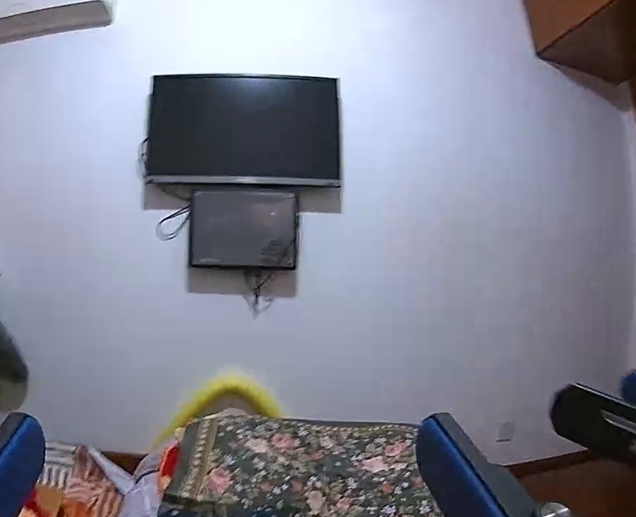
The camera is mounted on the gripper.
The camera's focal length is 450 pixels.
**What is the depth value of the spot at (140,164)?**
1.615 m

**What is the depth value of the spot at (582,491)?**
1.656 m

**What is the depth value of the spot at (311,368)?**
1.716 m

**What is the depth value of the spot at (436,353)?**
1.810 m

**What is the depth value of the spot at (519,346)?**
1.886 m

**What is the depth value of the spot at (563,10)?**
1.618 m

